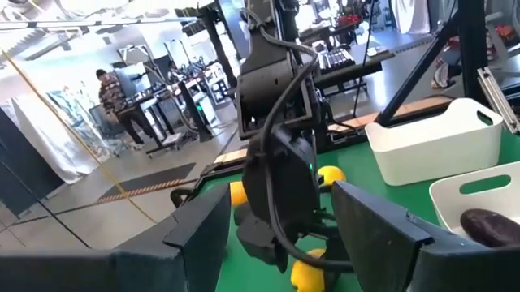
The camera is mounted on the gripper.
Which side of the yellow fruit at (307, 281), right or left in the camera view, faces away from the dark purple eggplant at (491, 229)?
Left.
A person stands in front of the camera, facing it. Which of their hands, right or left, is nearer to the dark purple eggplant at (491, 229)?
Left.
